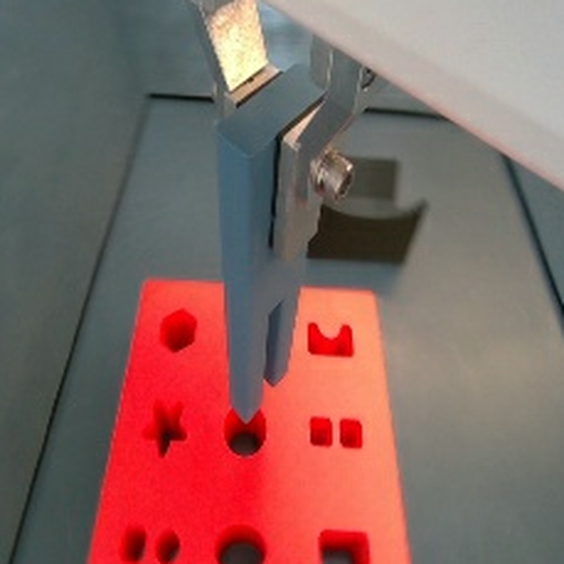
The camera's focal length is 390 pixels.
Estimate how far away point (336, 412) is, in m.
0.325
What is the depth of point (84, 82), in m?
0.498
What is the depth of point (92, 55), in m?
0.521
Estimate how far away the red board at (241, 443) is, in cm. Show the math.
True span ≈ 22.9 cm
Opposite edges: (112, 443), (392, 443)
Span in pixels = 392 − 112 = 280 px
Depth = focal length × true span ÷ span in pixels = 390 × 22.9 ÷ 280 = 31.9 cm
